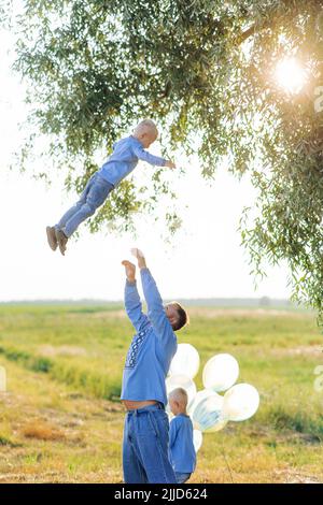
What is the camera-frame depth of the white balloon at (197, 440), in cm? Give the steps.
Edge pixels: (196, 429), (197, 452)
Actual span across the view ≈ 23.0 cm
Span in the image = √((197 - 196)² + (452 - 429)²) = 23 px
Focal length ≈ 820 px
Distance = focal length · actual span / span in the image = 820 · 23.0 / 23 = 820.0 cm
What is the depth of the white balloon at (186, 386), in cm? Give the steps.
Edge pixels: (188, 377), (188, 406)
Actual span across the view ≈ 28.2 cm
Span in the image = 406 - 377 = 29 px
Distance = focal length · actual span / span in the image = 820 · 28.2 / 29 = 797.4 cm
